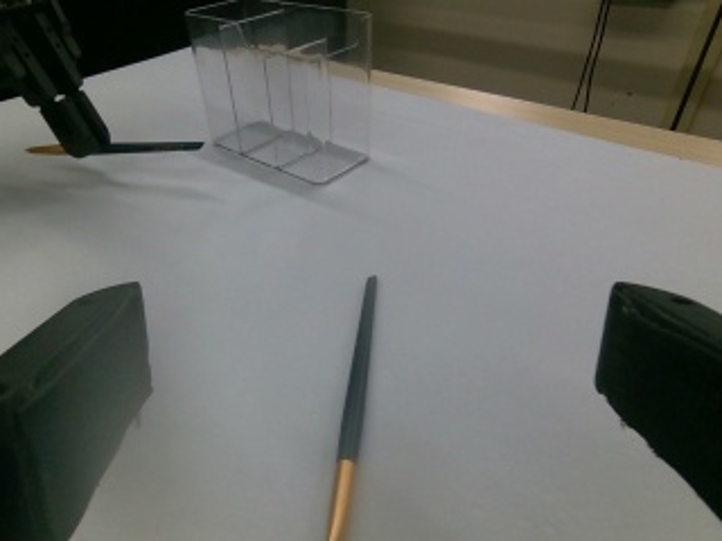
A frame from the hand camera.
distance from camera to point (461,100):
51.8 centimeters
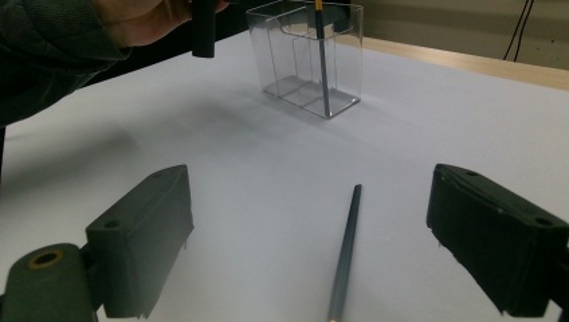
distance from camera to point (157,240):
7.3 centimeters
